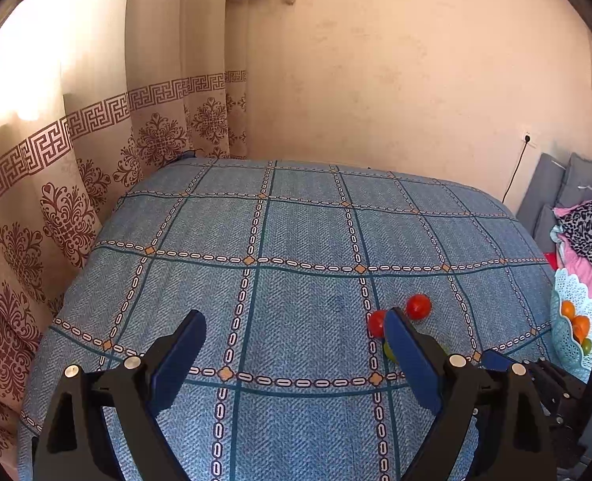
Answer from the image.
Prompt: How far off is the curtain near <99, 149> from the spot at <325, 142>? Roughly is fine.
Response: ~92cm.

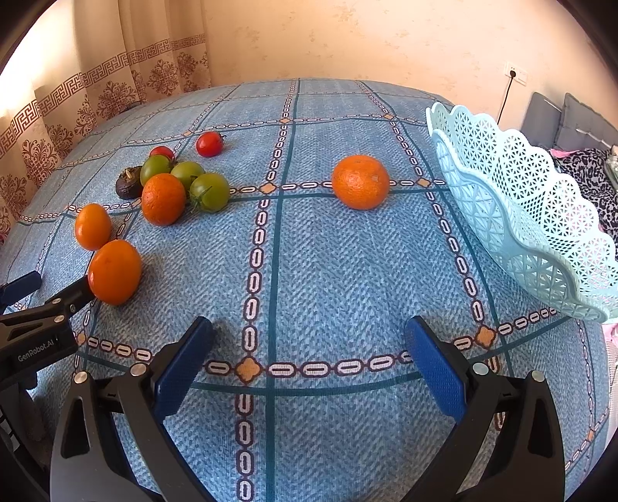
Prompt: How far off is the lone orange near <360, 182> from the spot at <491, 297>? Roughly is fine.
Response: ~11cm.

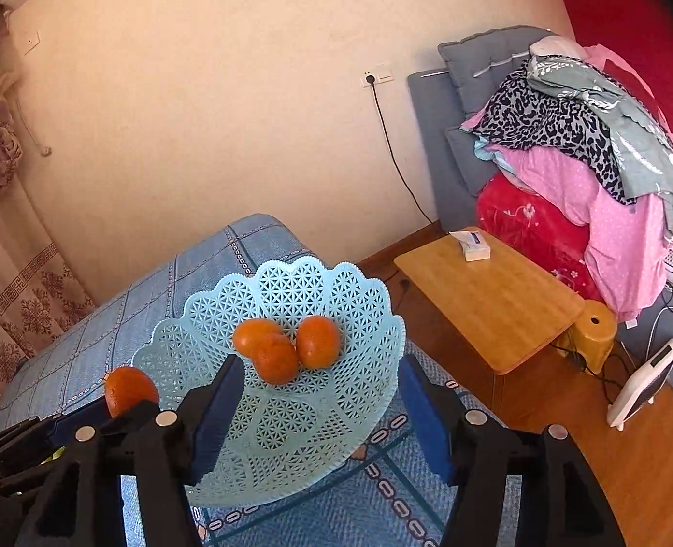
Prompt: How far off is the low wooden table near <491, 302> from the spot at <448, 454>? Roughly is fine.
Response: ~81cm.

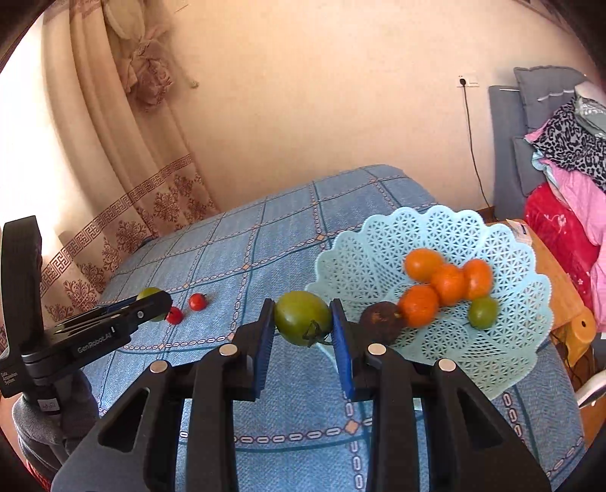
Prompt: How far off is the stemmed green tomato near <303, 317> from the spot at <210, 359>? Roughly is fine.
Response: ~5cm.

